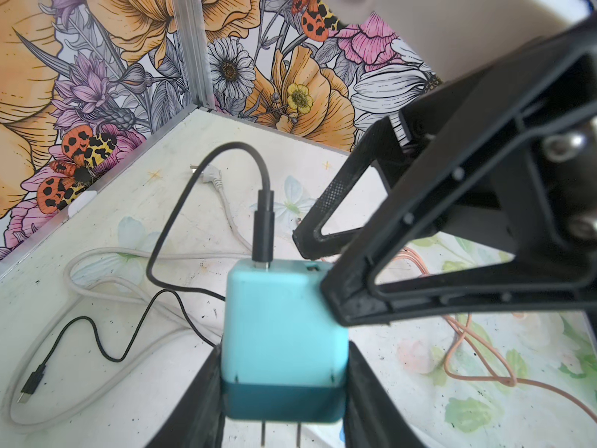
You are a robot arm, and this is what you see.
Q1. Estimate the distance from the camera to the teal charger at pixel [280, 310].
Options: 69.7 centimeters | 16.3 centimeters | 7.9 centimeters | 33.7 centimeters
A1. 7.9 centimeters

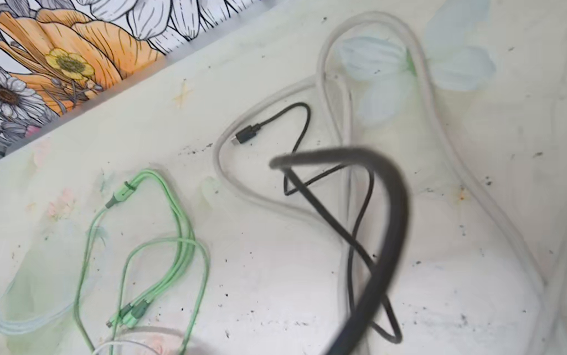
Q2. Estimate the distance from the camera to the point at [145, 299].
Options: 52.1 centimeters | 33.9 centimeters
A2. 33.9 centimeters

